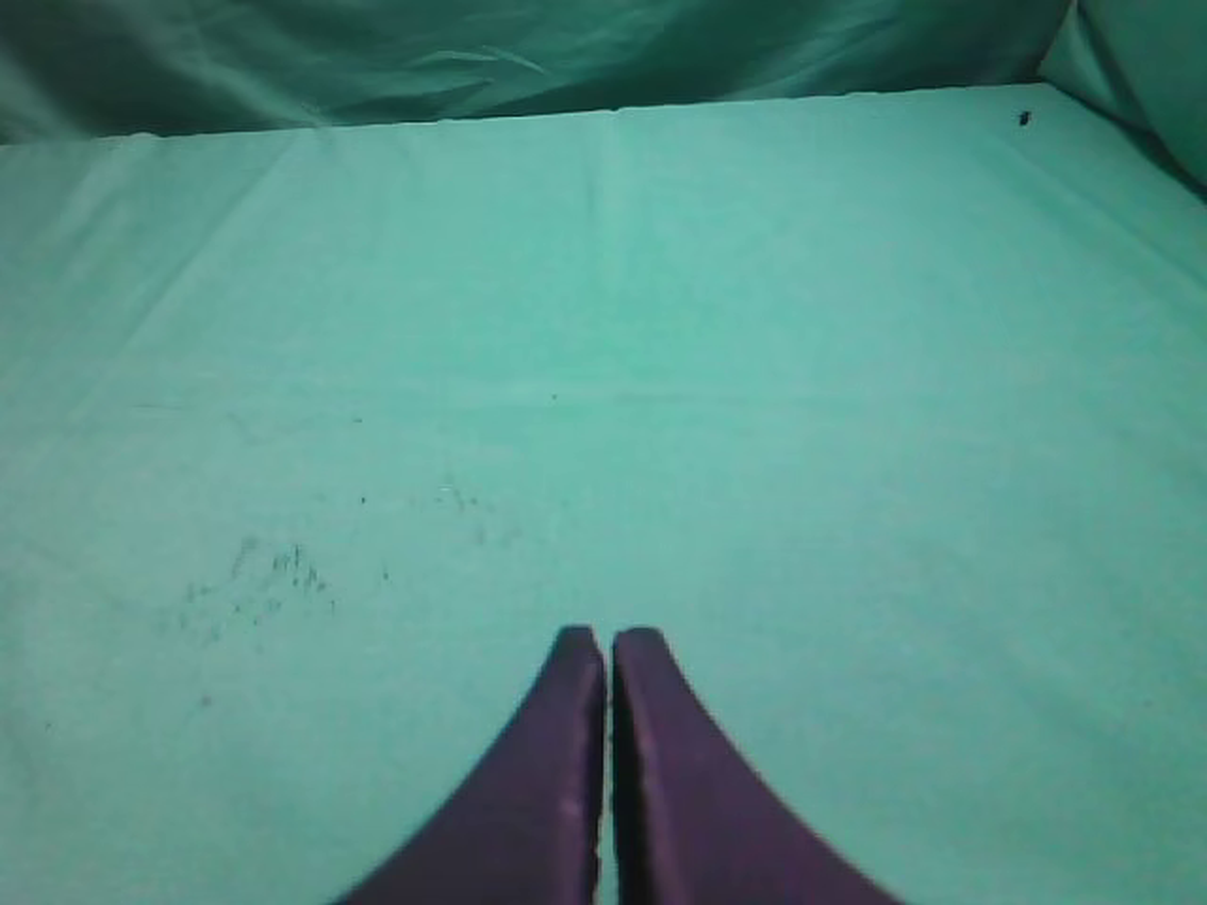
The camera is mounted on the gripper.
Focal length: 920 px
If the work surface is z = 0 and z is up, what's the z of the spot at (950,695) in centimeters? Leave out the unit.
0.0

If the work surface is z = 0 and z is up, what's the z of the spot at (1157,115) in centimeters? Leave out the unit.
1.9

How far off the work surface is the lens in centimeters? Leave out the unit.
23.6

